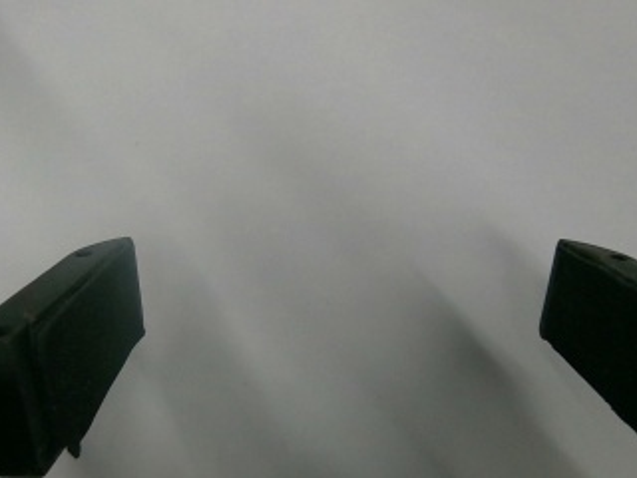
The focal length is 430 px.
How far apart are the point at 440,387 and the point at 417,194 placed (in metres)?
0.054

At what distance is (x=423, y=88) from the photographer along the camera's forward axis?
0.144m

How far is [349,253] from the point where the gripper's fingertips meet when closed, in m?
0.008

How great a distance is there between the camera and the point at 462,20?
0.518 feet

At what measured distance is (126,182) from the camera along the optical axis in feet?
0.399

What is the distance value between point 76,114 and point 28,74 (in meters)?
0.023

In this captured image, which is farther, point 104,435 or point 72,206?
point 72,206

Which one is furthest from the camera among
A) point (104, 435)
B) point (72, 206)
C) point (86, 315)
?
point (72, 206)

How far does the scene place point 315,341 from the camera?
0.360 feet

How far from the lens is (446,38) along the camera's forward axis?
15.4 centimetres

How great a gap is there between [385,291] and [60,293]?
0.253ft

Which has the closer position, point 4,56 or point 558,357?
point 558,357

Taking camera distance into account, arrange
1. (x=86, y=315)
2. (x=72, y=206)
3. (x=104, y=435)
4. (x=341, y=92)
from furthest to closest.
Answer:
(x=341, y=92), (x=72, y=206), (x=104, y=435), (x=86, y=315)

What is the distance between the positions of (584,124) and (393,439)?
118mm

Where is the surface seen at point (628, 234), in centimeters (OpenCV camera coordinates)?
(9.1, -0.1, 13.0)

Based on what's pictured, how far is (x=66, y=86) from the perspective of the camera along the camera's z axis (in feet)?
0.433

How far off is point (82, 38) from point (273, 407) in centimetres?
13.1

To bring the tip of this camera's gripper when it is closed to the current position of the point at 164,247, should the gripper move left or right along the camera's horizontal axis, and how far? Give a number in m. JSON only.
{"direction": "left", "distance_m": 0.046}

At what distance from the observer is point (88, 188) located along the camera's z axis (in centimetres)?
12.0

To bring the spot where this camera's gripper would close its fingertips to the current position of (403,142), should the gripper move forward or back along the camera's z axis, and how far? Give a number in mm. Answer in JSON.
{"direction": "forward", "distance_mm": 23}

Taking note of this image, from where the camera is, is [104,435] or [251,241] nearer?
[104,435]

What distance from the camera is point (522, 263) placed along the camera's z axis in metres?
0.123

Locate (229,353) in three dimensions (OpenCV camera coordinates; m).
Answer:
(-0.022, 0.028, 0.107)

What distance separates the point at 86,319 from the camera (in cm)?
6.9

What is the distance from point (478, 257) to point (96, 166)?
0.112m

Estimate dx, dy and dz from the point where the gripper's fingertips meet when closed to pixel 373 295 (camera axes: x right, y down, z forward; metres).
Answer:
(0.010, 0.009, 0.003)

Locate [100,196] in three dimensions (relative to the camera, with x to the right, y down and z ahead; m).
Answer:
(-0.061, -0.012, 0.119)
